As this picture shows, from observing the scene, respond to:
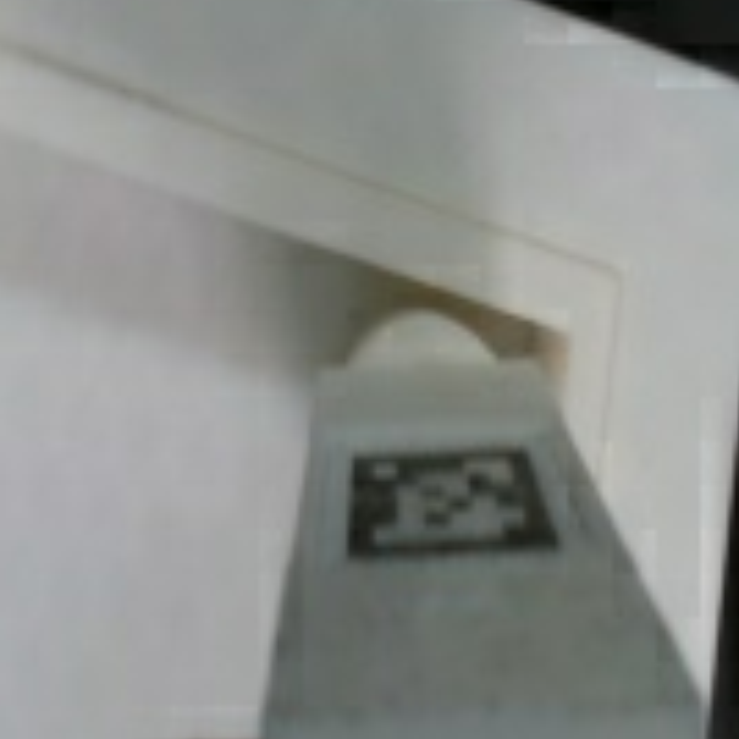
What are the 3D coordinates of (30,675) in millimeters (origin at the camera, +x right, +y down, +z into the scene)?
(-60, 31, 159)

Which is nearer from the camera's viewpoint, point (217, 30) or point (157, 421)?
point (217, 30)

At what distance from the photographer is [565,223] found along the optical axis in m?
0.133

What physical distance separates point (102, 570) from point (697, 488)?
10.2 centimetres

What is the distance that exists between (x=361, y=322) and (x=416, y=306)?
0.018 meters

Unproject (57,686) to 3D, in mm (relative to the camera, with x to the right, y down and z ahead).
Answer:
(-56, 32, 159)

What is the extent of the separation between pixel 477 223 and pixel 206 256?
0.052 m

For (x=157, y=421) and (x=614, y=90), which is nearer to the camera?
(x=614, y=90)

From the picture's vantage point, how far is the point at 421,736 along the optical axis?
6.2cm

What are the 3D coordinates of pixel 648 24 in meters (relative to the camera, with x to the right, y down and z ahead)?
(0.052, -0.036, 0.161)

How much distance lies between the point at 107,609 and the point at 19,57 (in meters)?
0.058

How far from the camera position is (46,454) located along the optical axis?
0.157 m

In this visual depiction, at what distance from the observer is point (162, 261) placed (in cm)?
15.7

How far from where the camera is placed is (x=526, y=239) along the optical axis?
133 millimetres

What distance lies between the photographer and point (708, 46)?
0.161m

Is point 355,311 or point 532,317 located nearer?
point 532,317

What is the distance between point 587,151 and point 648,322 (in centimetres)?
1.8

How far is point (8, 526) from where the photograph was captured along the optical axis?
158mm

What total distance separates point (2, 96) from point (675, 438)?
10.5 centimetres

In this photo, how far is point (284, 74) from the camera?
0.131m

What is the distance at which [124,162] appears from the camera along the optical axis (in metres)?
0.131
